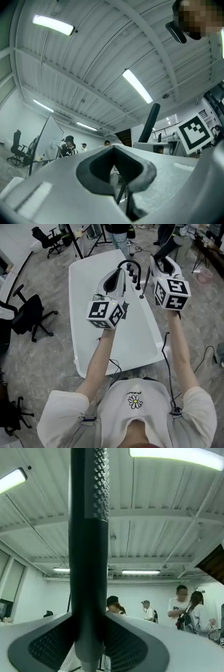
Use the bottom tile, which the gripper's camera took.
Input: Estimate how far from the lens the spot at pixel column 127, row 461 is. Tell me briefly.
Output: Depth: 3.7 ft.
Input: the depth at the spot at pixel column 166, row 596? Tell me briefly.
Output: Estimated at 13.4 ft.
Input: Who is nearer to the camera, the spot at pixel column 35, row 567 or the spot at pixel column 174, row 518? Tell me briefly.
Output: The nearer one is the spot at pixel column 174, row 518.
